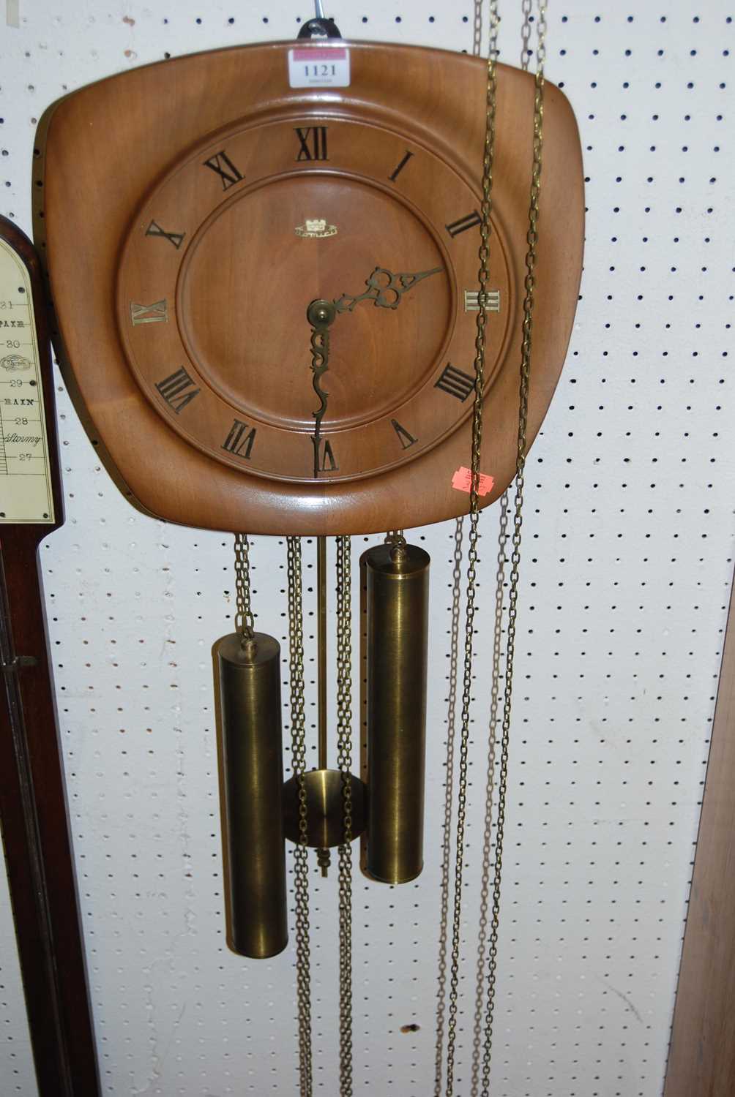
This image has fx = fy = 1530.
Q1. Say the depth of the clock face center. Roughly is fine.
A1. 82 centimeters.

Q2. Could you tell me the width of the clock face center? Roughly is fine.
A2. 15 centimeters.

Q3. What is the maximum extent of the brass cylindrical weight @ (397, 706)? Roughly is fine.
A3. 20 centimeters.

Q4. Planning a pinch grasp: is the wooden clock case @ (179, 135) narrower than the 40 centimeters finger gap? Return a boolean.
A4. True

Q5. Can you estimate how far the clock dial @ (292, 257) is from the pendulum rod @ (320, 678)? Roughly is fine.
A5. 31 centimeters.

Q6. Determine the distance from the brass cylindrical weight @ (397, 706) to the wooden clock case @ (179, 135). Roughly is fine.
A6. 35 centimeters.

